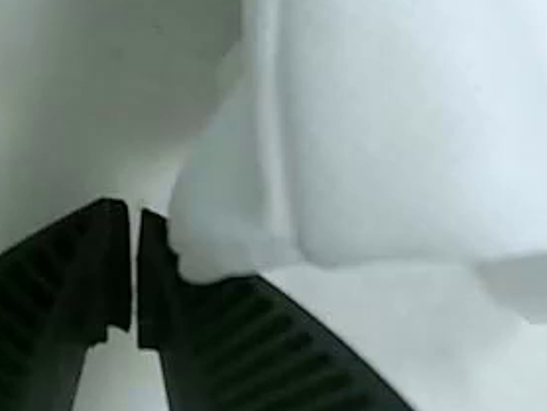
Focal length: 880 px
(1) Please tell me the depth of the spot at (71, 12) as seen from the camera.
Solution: I'd estimate 137 mm.
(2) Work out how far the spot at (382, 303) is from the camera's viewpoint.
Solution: It's 145 mm away.
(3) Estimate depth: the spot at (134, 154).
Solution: It's about 139 mm away.
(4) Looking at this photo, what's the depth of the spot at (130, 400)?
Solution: 139 mm, roughly.
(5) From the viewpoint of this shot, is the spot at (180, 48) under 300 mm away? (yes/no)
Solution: yes
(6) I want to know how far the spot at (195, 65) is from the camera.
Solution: Looks like 140 mm.
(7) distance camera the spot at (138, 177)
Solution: Looks like 139 mm.
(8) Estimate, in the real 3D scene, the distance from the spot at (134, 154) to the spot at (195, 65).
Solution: About 17 mm apart.
